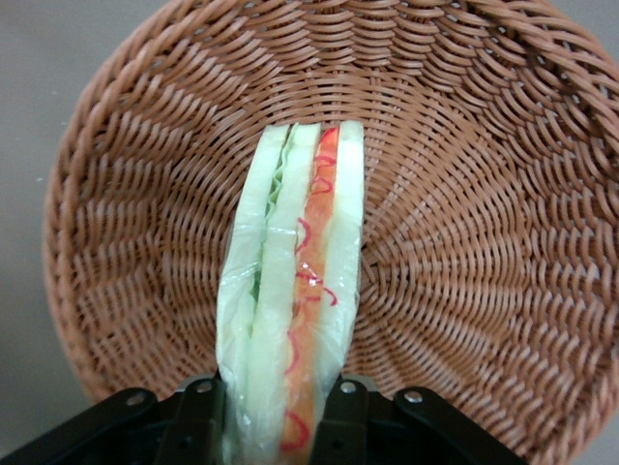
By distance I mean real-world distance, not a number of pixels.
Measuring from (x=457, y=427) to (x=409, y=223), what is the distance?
0.125 metres

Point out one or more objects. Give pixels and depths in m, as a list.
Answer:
- sandwich (295, 310): 0.134 m

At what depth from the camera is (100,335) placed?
0.657 ft

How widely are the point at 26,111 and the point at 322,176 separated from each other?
0.191 metres

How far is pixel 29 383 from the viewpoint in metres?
0.262

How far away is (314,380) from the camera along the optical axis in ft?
0.411

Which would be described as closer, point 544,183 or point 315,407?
point 315,407

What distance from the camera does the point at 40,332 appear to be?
0.830 feet

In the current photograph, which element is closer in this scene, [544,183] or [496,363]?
[544,183]

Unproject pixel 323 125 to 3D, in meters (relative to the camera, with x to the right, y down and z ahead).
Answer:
(0.006, -0.060, 0.202)

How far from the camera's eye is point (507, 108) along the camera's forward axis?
0.181 meters

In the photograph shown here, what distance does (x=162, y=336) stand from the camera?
227mm

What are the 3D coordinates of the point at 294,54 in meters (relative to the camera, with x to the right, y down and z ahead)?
(-0.009, -0.091, 0.186)

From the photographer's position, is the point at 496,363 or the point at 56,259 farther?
the point at 496,363

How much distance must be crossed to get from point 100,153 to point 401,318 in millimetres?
182

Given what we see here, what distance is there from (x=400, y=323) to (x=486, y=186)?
0.090 metres

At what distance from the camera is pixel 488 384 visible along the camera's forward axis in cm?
22.2

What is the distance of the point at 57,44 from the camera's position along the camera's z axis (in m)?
0.212
